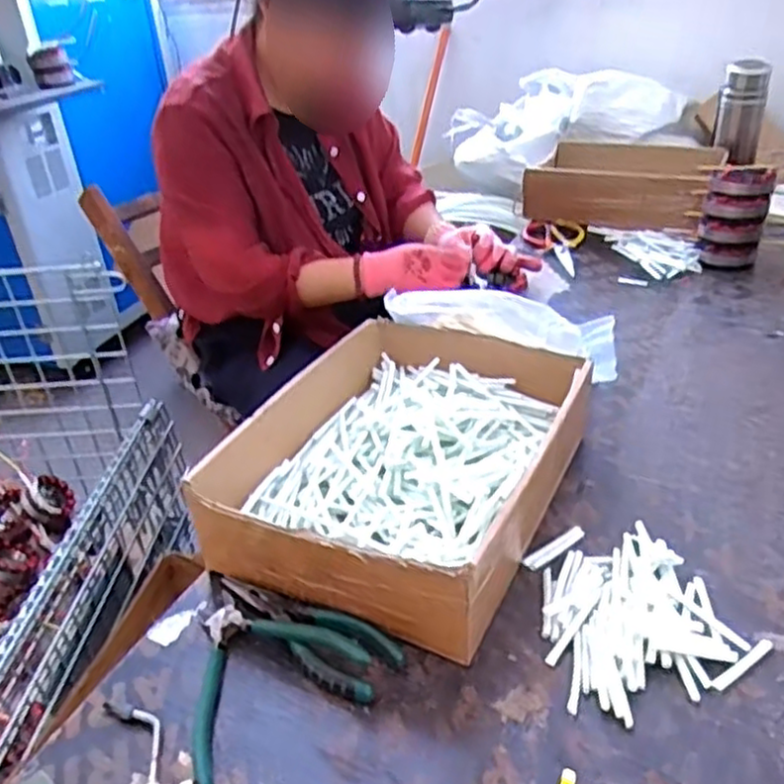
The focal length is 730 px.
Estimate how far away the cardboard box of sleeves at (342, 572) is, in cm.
64.6
